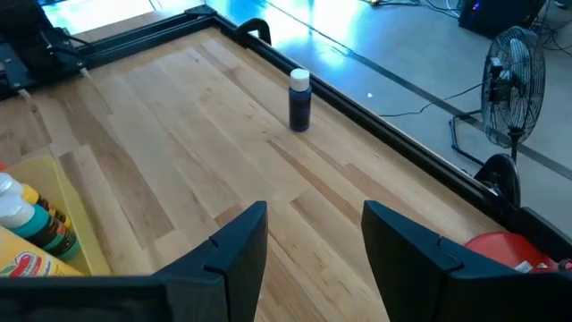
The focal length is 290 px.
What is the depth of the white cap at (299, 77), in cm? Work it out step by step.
Real span: about 3.1 cm
Edge pixels: (299, 69), (299, 91)
Apparent span = 91 - 69 = 22 px
Distance = focal length * real span / apparent span = 290 * 3.1 / 22 = 40.9 cm
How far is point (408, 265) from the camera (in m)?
0.071
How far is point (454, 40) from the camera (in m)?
2.337
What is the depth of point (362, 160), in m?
0.433
